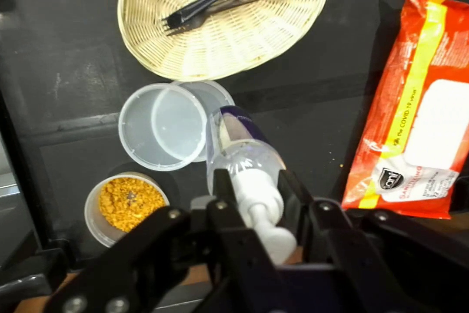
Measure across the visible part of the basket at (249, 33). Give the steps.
Actual span ≈ 19.2 cm
Edges: (123, 40), (297, 40)
Apparent span = 297 - 123 = 174 px
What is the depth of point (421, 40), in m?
0.370
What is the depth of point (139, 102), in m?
0.415
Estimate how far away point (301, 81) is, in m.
0.429
